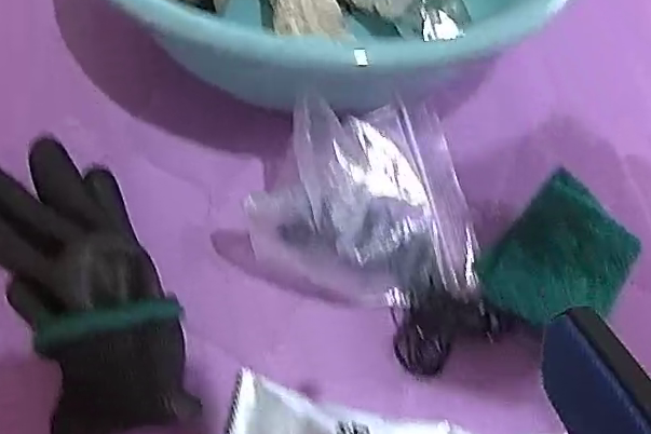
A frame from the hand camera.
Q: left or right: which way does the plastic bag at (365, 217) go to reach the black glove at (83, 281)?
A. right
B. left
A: B
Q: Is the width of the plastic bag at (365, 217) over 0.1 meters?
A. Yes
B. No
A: B
